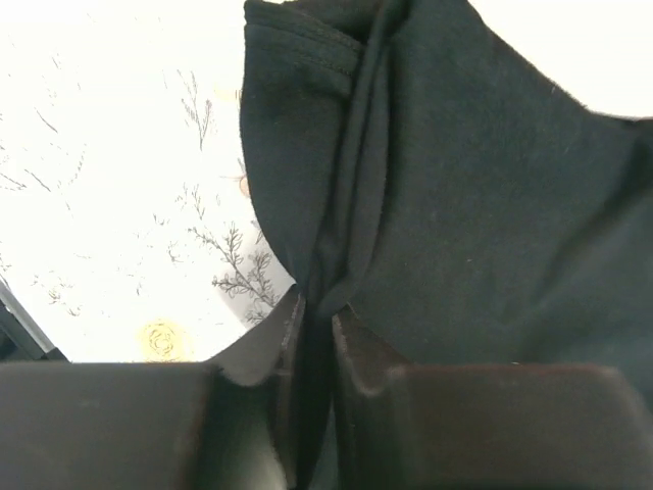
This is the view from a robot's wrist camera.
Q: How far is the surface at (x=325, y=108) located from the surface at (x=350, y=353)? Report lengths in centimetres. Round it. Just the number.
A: 11
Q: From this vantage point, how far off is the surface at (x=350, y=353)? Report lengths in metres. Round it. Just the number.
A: 0.09
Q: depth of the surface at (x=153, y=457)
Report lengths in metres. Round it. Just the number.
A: 0.03
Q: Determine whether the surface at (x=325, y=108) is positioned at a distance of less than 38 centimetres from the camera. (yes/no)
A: Yes.
